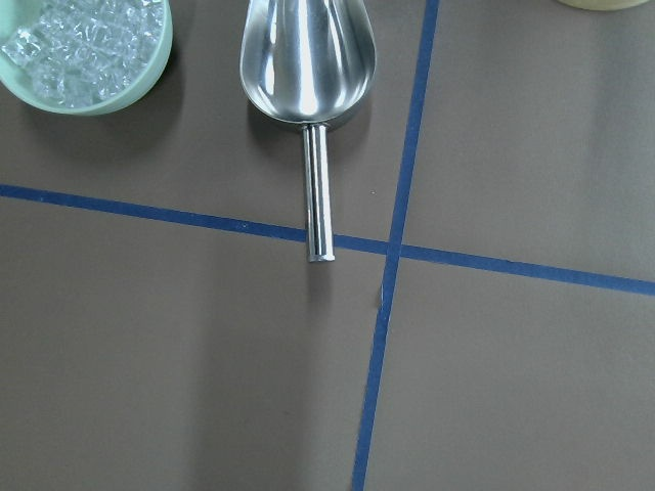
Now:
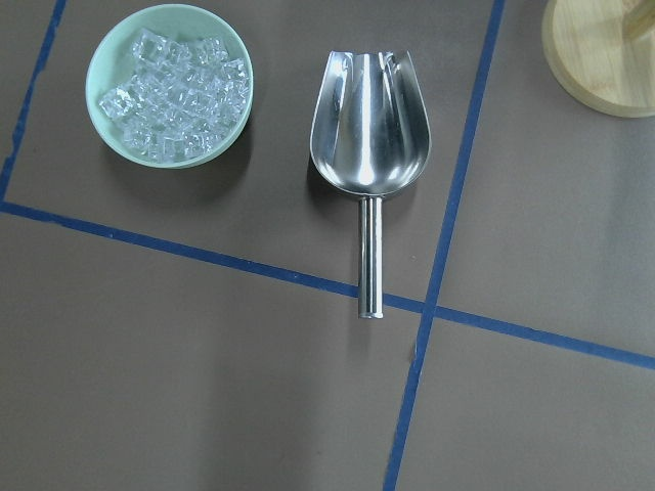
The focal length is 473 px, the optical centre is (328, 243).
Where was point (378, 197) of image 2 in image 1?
[320, 125]
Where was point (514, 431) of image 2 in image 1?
[496, 373]
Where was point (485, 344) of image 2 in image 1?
[458, 282]
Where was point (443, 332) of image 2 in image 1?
[411, 273]
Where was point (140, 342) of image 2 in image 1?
[84, 311]
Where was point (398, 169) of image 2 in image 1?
[344, 92]
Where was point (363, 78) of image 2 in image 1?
out of view
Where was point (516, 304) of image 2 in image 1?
[490, 235]
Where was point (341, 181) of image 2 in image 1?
[277, 110]
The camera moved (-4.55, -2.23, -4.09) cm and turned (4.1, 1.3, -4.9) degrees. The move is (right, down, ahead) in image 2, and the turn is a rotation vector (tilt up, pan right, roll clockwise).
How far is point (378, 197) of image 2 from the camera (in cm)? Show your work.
Match in image 1: (320, 125)
Lens distortion: small
Corrected for the turn = (320, 125) rotated by (-4.1, -1.3, 4.9) degrees = (318, 160)
Disparity in x = 318 - 378 = -60 px
Pixels from centre = 318 - 328 = -10 px
Depth = (focal length * move right - pixels from centre * move ahead) / disparity = (473 * (-4.55) - (-10) * (-4.09)) / (-60) = (-2152.15 - 40.9) / (-60) = -2193.05 / (-60) = 36.6 cm
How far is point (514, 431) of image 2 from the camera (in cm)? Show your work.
Match in image 1: (496, 373)
Lens distortion: small
Corrected for the turn = (496, 373) rotated by (-4.1, -1.3, 4.9) degrees = (475, 423)
Disparity in x = 475 - 514 = -39 px
Pixels from centre = 475 - 328 = 147 px
Depth = (focal length * move right - pixels from centre * move ahead) / disparity = (473 * (-4.55) - 147 * (-4.09)) / (-39) = (-2152.15 - (-601.23)) / (-39) = -1550.92 / (-39) = 39.8 cm
